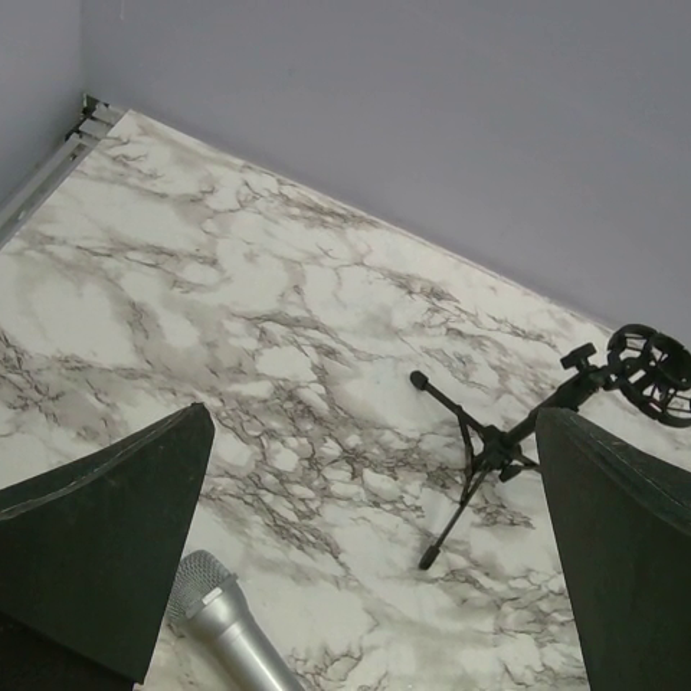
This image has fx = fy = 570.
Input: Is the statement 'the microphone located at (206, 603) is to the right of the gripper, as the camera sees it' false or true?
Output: false
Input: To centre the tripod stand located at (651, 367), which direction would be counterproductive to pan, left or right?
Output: left
